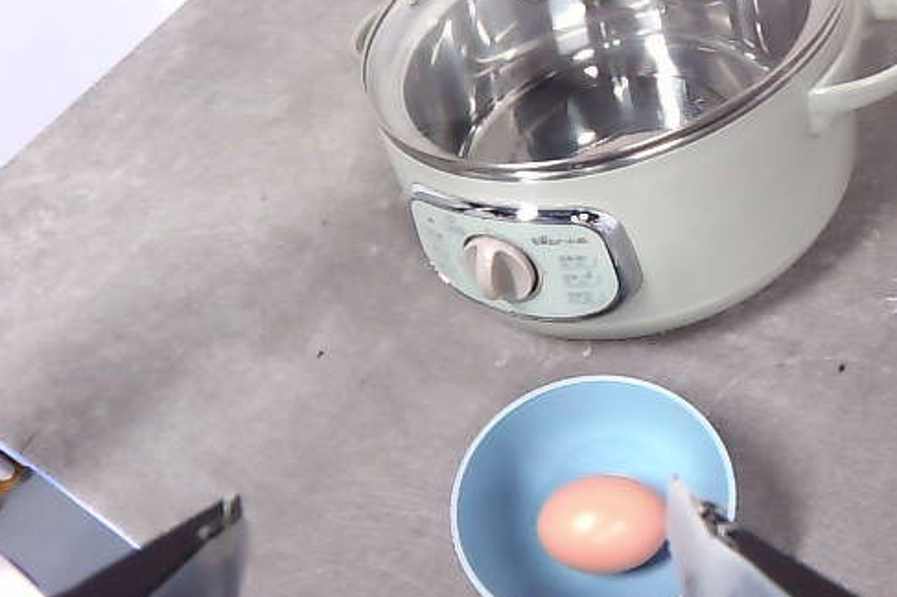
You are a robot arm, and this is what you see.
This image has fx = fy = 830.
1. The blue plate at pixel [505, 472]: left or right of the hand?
right
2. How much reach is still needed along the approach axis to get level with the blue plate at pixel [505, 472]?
23.2 cm
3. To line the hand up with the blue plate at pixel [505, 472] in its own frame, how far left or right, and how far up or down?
right 2.0 cm, down 12.2 cm
